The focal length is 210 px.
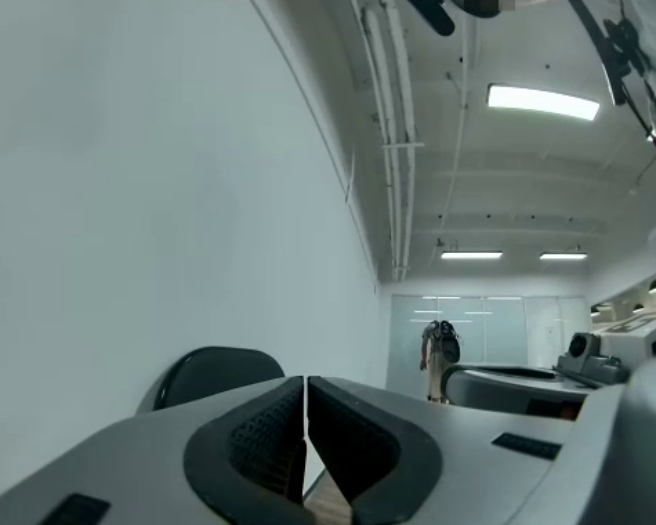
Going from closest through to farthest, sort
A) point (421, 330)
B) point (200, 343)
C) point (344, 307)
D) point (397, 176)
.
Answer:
point (200, 343) < point (344, 307) < point (397, 176) < point (421, 330)

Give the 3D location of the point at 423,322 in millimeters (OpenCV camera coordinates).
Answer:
(2151, 1311, 4397)

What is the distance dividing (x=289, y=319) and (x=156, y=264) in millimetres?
510

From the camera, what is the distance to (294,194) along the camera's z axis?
2.598 feet

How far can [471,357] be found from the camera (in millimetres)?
3785

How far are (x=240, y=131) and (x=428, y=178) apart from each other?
3.459 meters

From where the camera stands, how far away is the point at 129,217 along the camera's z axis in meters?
0.240

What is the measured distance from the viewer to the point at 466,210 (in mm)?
3681

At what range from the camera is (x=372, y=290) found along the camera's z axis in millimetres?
3152

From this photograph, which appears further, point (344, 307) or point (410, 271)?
point (410, 271)

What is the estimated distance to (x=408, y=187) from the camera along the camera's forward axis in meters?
2.130

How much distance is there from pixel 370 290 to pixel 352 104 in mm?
2314

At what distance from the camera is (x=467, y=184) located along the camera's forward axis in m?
3.123

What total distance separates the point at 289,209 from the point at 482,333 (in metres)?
5.020

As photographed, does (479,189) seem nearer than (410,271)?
Yes

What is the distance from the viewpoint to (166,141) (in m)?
0.294

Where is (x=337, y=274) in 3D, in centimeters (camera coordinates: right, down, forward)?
(6.3, 7.5, 134.1)

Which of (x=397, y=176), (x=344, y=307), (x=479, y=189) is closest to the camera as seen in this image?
(x=344, y=307)

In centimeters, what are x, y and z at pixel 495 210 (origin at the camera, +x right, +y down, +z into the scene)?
(322.0, -103.1, 348.8)

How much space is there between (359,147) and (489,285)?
14.162 feet

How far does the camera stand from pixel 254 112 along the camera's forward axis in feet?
1.784

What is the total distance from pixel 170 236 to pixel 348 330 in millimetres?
1541
